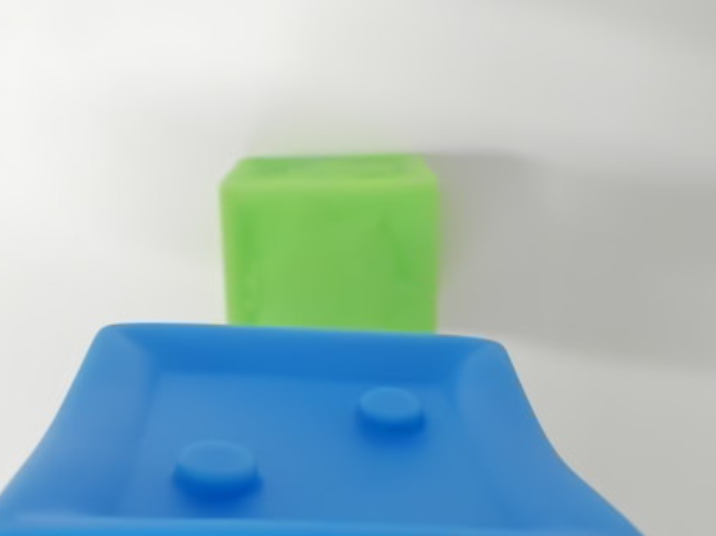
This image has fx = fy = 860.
Input: Depth reading at pixel x=347, y=68, in centimetres? Leave out the unit.
Output: 25.2
Input: How far off is pixel x=710, y=27 from whoever took this picture, in centimetres? Leave out the unit.
Output: 25.4
Input: Can you tell how far pixel x=41, y=2 is from the camera, in centimetres? Leave out the unit.
Output: 24.5
Input: Pixel x=647, y=0 — depth, in centimetres? Leave out the unit.
Output: 25.1
Input: How far is pixel x=506, y=5 located from pixel x=647, y=0, in centimetres? Leave out the unit.
Output: 3.9
Input: What depth would a depth sensor at the camera report for pixel x=153, y=63, in centimetres? Leave out the unit.
Output: 25.0
Input: What depth does the camera see pixel x=506, y=5 at, in centimetres? Leave out the unit.
Output: 25.0
Input: Work out how far pixel x=11, y=416 is from the camera's viewpoint. (in centimetres) Leave out the unit.
Output: 27.3
